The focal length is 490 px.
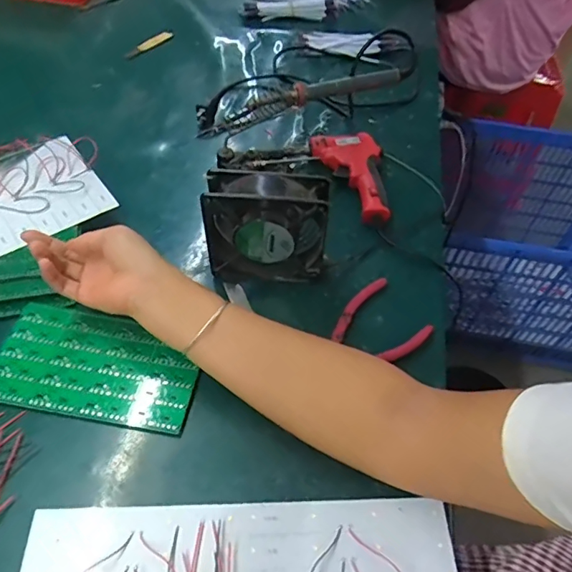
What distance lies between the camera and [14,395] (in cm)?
43.9

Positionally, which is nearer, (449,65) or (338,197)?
(338,197)

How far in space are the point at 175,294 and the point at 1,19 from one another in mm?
784

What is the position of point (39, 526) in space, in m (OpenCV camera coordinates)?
(-0.192, 0.187, 0.377)

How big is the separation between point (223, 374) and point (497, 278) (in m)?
0.88

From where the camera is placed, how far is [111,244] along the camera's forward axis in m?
0.43

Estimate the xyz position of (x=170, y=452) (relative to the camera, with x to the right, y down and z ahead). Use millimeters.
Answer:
(-100, 144, 419)

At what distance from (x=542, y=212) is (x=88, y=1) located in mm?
1302

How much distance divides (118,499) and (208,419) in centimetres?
9.6

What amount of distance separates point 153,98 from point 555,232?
1.24 m

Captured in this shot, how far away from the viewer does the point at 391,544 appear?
14.87 inches

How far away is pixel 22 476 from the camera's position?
1.319 ft

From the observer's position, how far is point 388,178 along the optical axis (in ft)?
2.19

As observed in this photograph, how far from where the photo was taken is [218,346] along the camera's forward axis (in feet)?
1.34

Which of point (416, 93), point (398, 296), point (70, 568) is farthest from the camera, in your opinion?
point (416, 93)

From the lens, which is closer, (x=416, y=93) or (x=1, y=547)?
(x=1, y=547)

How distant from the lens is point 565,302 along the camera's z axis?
1.10 metres

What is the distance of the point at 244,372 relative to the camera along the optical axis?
403mm

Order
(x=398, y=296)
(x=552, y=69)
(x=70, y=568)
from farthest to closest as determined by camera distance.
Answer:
1. (x=552, y=69)
2. (x=398, y=296)
3. (x=70, y=568)

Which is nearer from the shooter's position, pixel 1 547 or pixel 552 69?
pixel 1 547

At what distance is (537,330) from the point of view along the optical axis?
119.1cm

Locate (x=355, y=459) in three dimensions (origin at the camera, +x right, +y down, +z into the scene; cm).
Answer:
(5.5, 13.5, 37.9)

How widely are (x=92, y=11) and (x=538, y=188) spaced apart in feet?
4.00
